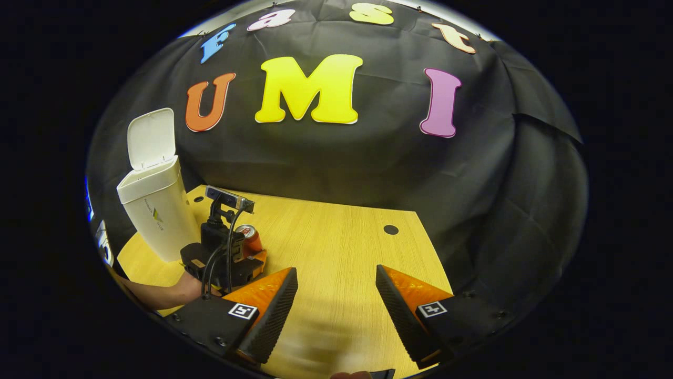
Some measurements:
### the depth at point x=344, y=275? Report lengths in cm.
38.6 centimetres

### Would you say point x=409, y=288 or point x=468, y=156 is farther from the camera?
point x=468, y=156

### What's the z-distance of point x=304, y=223 from the camera? Report lengths in cm.
57.3 centimetres

### What distance separates point x=439, y=179 from the camera? Report lengths in cm.
56.8 centimetres

### Which is further into the scene, point x=231, y=181 or point x=271, y=131?
point x=231, y=181

### Distance, point x=271, y=131 to point x=344, y=275? Report lengths in cm.
55.7 centimetres

